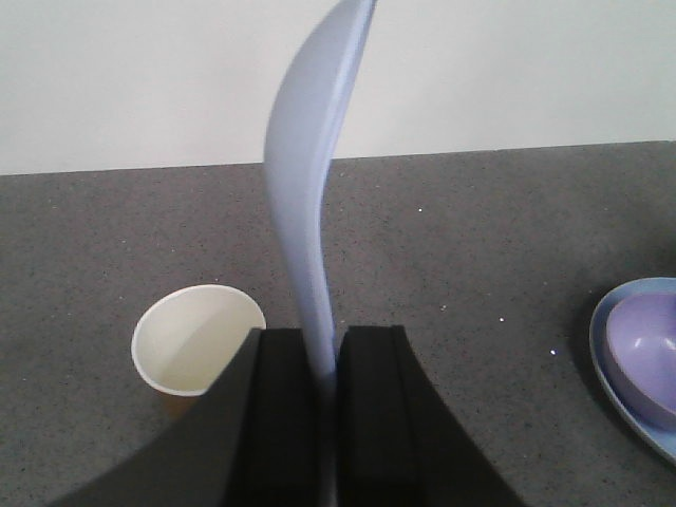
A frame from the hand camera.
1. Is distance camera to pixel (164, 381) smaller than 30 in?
yes
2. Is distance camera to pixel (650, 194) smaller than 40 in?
yes
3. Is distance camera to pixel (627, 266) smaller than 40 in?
yes
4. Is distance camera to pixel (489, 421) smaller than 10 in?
no
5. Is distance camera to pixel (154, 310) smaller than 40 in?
yes
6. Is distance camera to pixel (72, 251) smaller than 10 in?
no
